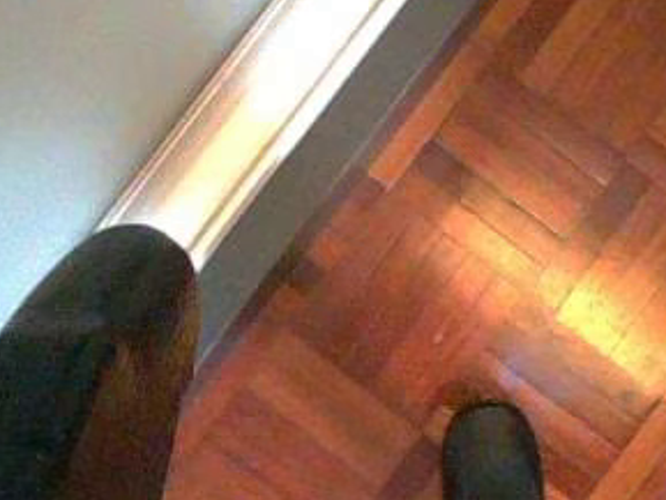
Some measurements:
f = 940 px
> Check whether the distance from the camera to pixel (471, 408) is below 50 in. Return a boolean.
true
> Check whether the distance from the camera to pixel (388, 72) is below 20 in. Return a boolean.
false
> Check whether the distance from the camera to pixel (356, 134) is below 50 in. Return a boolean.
true
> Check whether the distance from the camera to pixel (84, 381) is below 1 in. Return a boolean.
false
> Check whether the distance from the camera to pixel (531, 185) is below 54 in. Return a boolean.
true
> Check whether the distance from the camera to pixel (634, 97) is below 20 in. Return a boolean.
false
